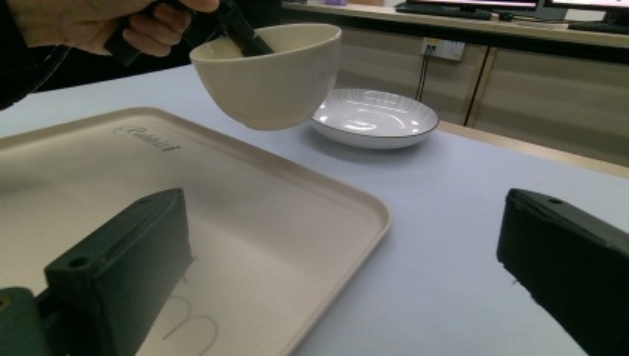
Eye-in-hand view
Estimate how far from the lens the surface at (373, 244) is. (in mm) ~231 mm.
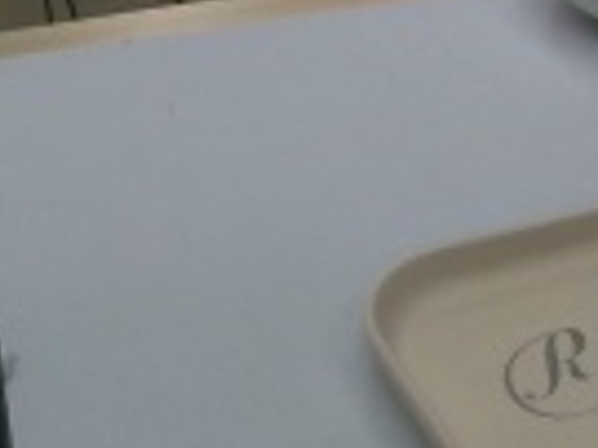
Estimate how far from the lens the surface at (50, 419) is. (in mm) ~246 mm.
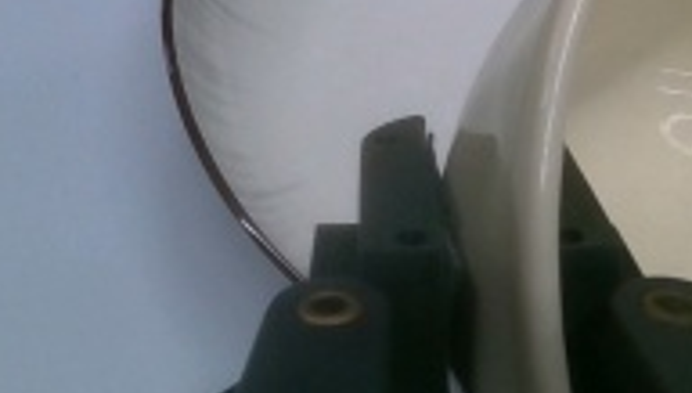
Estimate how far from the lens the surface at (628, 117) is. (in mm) ~128 mm.
